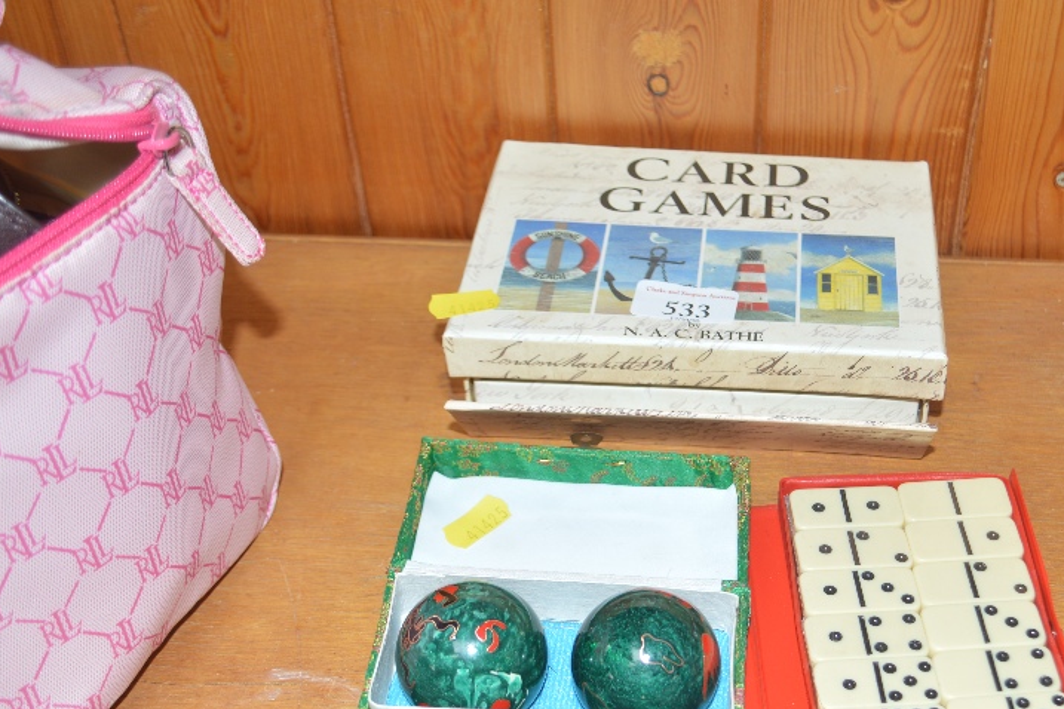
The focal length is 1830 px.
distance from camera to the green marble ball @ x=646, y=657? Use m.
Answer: Approximately 0.53 m.
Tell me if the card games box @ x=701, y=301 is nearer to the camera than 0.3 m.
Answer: No
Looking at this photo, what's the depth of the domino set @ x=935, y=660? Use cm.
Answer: It's roughly 56 cm from the lens.
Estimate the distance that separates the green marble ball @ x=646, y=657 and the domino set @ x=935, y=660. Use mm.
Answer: About 94 mm.
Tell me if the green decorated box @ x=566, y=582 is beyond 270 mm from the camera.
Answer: Yes
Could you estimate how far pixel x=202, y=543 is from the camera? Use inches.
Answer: 23 in from the camera.
